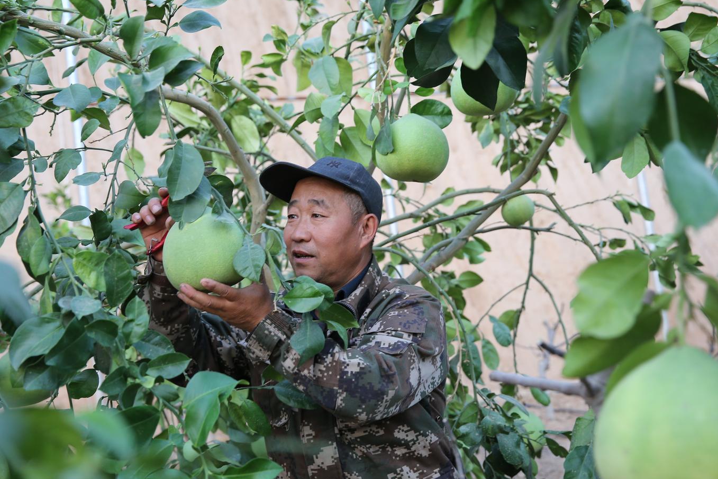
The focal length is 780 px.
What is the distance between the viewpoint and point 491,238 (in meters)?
5.40

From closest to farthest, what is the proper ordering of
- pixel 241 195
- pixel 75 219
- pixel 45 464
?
pixel 45 464, pixel 75 219, pixel 241 195

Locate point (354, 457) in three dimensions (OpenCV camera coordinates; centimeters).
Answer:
(-1, 45, 160)

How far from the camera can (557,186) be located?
5.57 m

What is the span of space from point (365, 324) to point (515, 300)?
3.77m

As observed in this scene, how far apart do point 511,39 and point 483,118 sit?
1.68m

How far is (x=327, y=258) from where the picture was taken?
1717 millimetres

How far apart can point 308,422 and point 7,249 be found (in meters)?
3.33

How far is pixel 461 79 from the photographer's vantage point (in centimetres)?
104

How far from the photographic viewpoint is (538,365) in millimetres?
5022

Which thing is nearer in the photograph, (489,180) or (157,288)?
(157,288)

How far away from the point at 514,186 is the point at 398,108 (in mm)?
379

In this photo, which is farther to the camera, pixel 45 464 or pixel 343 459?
pixel 343 459

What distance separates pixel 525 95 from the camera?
269 centimetres

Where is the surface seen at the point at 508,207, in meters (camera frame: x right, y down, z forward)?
(0.45, -0.10, 2.33)

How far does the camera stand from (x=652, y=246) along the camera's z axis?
8.97 feet

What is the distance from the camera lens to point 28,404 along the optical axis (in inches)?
45.3

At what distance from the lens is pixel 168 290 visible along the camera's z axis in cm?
154

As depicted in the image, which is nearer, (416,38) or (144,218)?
(416,38)

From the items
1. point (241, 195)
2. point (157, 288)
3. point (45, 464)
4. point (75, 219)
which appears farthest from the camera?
point (241, 195)

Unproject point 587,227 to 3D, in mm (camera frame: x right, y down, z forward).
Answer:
(731, -37, 2498)

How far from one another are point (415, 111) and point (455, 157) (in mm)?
3481

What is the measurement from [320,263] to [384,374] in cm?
41
